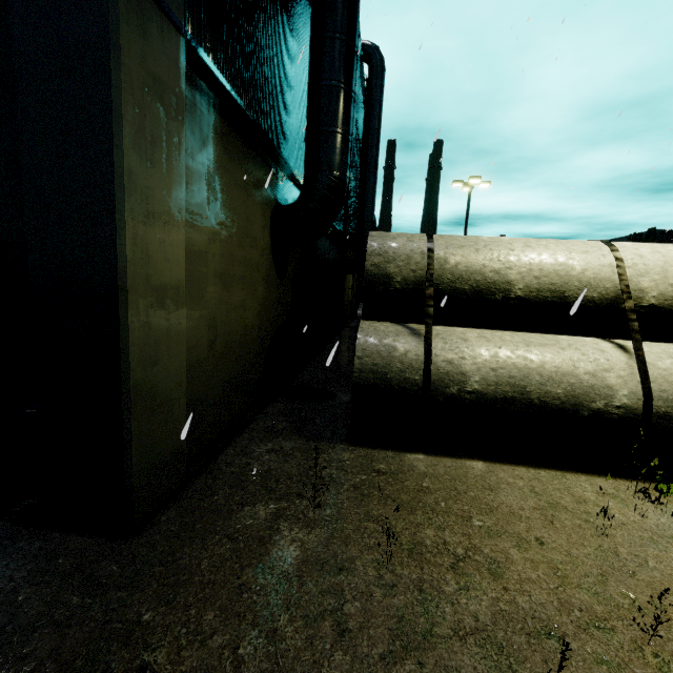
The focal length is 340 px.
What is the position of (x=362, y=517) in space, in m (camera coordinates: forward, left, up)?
(3.83, -0.29, -2.06)

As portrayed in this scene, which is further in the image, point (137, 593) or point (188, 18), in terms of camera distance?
point (188, 18)

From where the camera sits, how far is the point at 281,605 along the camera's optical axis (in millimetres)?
2734

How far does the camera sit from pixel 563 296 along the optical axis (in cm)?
574

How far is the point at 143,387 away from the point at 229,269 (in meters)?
2.64

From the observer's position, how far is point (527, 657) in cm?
246

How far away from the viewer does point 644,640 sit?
2.63 m

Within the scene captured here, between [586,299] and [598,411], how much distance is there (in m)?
1.93

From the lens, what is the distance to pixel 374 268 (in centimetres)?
614

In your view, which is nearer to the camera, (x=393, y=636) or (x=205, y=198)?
(x=393, y=636)

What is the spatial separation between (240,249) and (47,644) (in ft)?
16.4

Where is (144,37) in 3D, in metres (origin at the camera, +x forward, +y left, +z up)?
(2.99, 1.70, 2.66)

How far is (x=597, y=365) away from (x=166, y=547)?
614cm

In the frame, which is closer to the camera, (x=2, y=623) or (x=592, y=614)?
(x=2, y=623)

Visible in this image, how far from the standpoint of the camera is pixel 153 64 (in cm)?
312

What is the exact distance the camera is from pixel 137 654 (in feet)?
7.60

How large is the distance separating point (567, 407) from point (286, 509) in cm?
427

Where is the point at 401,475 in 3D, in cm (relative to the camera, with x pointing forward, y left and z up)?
(475, -91, -197)

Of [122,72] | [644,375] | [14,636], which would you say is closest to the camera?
[14,636]

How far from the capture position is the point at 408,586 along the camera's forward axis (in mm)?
2984

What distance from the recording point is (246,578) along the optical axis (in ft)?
9.70

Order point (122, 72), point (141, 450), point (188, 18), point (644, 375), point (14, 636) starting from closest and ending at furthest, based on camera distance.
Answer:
point (14, 636) < point (122, 72) < point (141, 450) < point (188, 18) < point (644, 375)

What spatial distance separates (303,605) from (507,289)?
5.40 m
